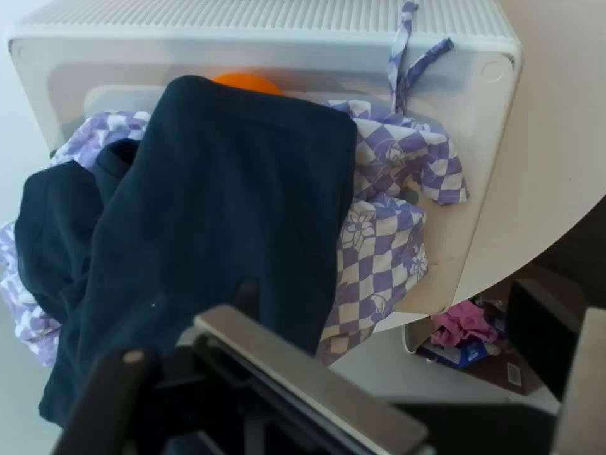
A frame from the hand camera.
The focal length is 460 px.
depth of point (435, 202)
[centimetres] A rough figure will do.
36
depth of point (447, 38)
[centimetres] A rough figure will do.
29
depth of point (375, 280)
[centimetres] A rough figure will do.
34
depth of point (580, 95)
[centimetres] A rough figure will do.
46
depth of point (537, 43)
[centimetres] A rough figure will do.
43
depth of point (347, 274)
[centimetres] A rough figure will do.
33
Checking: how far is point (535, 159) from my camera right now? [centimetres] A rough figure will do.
51
